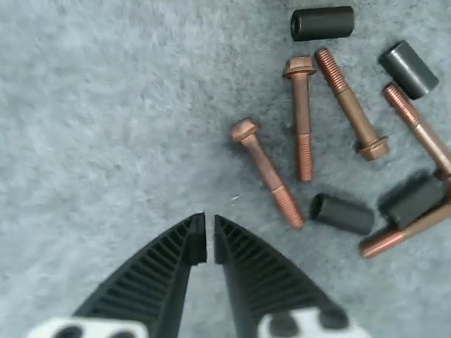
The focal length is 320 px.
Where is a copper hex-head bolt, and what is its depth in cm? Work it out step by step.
Position in the image: (299, 68)
Edge pixels: (297, 169), (299, 57)
Span in the image = sqrt((299 - 297)^2 + (169 - 57)^2) = 112 px
Actual span: about 6.8 cm
Depth = focal length * actual span / span in the image = 320 * 6.8 / 112 = 19.4 cm
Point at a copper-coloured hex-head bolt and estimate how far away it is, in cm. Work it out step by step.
Position in the image: (243, 132)
Edge pixels: (238, 123), (304, 221)
Span in the image = sqrt((304 - 238)^2 + (221 - 123)^2) = 118 px
Actual span: about 7.4 cm
Depth = focal length * actual span / span in the image = 320 * 7.4 / 118 = 20.1 cm
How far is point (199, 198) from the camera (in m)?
0.199
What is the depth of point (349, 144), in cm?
20.6
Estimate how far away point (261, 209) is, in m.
0.202
